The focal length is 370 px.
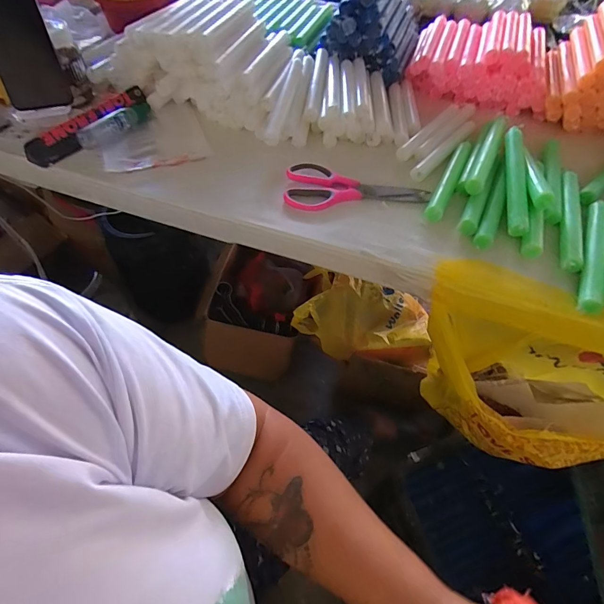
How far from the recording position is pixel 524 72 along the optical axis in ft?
2.141

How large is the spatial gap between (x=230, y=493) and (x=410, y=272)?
0.305 metres

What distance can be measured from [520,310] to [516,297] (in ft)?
0.058

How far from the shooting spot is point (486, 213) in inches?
18.92

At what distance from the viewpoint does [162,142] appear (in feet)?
1.866

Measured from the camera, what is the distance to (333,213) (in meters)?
0.490

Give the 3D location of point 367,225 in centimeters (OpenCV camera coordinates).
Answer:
(8.6, -10.1, 48.3)

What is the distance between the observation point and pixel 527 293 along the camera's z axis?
416mm

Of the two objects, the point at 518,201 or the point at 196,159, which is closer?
the point at 518,201

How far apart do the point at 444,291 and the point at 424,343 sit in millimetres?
450

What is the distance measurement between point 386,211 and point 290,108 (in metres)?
0.240

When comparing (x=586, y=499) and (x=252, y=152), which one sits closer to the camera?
(x=252, y=152)

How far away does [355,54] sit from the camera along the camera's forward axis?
694 millimetres

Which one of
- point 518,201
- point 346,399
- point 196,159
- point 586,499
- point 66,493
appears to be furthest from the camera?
point 346,399

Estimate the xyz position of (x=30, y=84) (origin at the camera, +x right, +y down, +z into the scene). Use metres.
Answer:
(-0.459, -0.368, 0.618)

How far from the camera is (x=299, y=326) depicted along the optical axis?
85.9 cm

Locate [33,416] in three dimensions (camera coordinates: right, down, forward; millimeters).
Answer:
(-108, 46, 146)

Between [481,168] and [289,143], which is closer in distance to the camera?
[481,168]

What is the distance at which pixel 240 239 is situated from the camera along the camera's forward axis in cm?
49.6

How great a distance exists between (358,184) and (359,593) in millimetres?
454

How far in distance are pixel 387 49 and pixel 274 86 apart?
0.827 ft

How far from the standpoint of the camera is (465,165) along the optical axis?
1.821 feet

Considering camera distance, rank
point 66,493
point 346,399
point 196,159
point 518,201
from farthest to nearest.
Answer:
point 346,399
point 196,159
point 518,201
point 66,493
